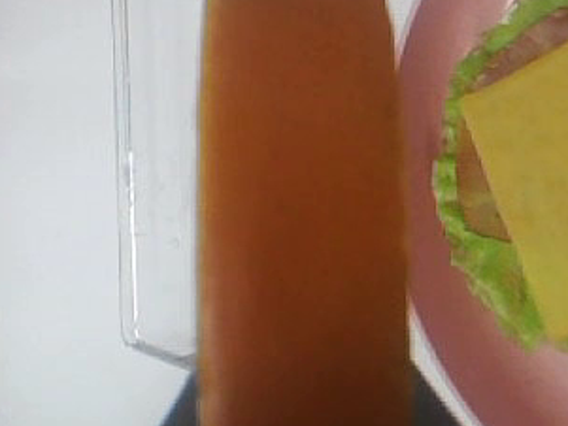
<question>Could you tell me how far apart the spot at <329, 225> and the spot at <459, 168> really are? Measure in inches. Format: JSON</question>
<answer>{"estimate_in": 9.6}</answer>
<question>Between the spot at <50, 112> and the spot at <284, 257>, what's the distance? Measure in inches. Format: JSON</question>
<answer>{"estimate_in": 24.3}</answer>
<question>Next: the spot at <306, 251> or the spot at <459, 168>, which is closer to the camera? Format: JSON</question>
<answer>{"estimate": "spot at <306, 251>"}</answer>
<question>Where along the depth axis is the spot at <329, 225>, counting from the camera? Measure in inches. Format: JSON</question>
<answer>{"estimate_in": 3.0}</answer>
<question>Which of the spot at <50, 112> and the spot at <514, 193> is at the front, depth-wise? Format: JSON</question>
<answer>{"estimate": "spot at <514, 193>"}</answer>
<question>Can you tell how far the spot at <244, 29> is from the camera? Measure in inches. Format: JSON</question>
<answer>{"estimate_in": 3.1}</answer>
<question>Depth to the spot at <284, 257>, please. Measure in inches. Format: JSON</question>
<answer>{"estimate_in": 3.0}</answer>
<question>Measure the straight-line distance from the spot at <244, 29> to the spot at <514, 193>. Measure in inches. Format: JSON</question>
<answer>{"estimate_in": 8.9}</answer>
